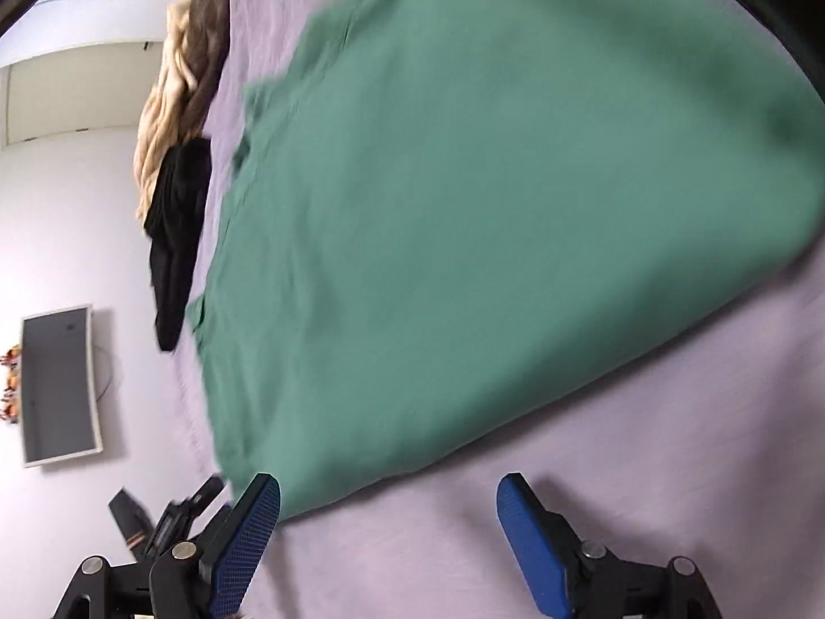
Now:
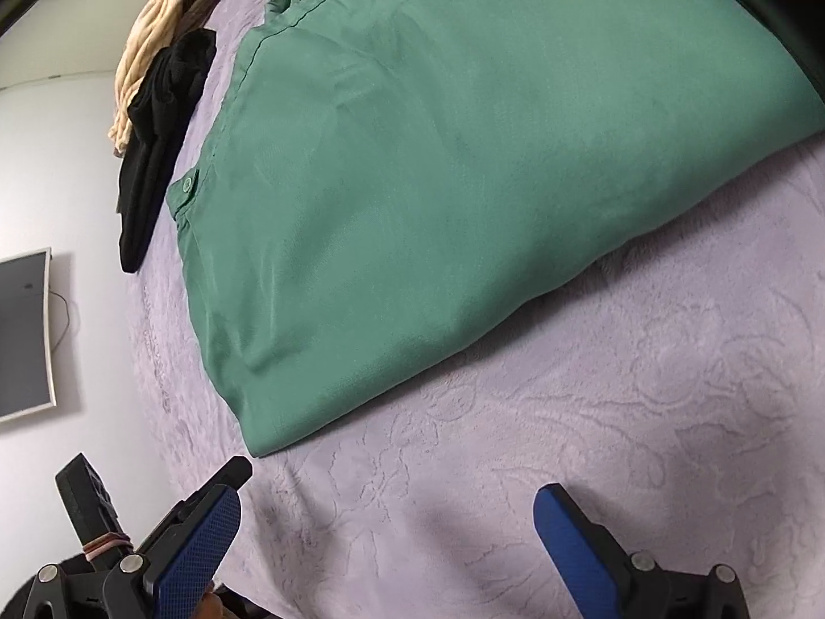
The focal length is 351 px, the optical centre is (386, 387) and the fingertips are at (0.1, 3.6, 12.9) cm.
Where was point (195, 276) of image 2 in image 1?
[210, 388]
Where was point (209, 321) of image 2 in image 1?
[221, 428]
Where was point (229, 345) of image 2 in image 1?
[236, 448]
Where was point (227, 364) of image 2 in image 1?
[235, 460]
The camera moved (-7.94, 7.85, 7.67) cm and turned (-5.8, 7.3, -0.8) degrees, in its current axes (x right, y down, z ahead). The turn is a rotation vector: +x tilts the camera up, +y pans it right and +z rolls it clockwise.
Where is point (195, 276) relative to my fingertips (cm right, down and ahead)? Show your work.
Same point in image 1: (210, 388)
Lens distortion: too large to triangulate
Depth by eye: about 25.6 cm
Right of the camera: about -16.3 cm
Down from the camera: about -9.5 cm
Offset = (right, down, depth) - fingertips = (-16.3, -9.5, 25.6) - (0.1, 3.6, 12.9) = (-16.4, -13.1, 12.7) cm
Between the fingers? no
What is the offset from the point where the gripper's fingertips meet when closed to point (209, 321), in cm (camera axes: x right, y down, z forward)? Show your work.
Same point in image 1: (221, 428)
Lens distortion: too large to triangulate
Depth by eye: about 24.8 cm
Right of the camera: about -14.0 cm
Down from the camera: about -5.3 cm
Offset = (right, down, depth) - fingertips = (-14.0, -5.3, 24.8) - (0.1, 3.6, 12.9) = (-14.1, -8.9, 11.9) cm
Between the fingers? no
